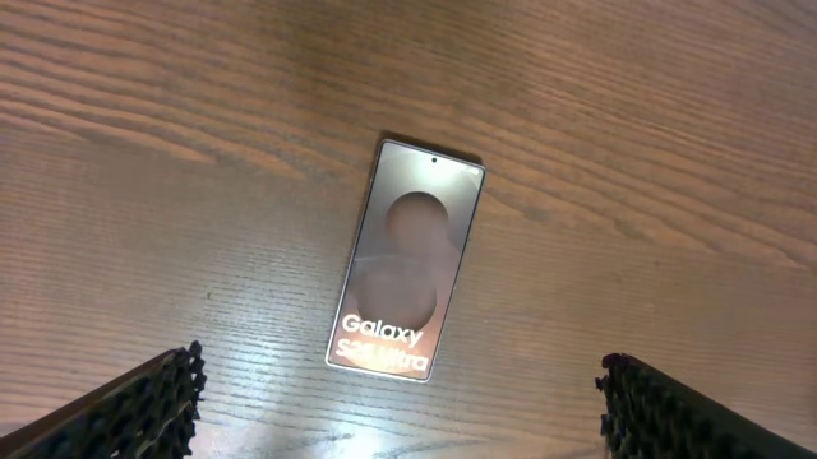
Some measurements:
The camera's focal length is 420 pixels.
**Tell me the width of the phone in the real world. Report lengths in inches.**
Something like 2.9 in.

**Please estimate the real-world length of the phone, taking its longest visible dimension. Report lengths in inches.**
My estimate is 6.5 in.

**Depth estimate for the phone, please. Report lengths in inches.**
11.4 in from the camera.

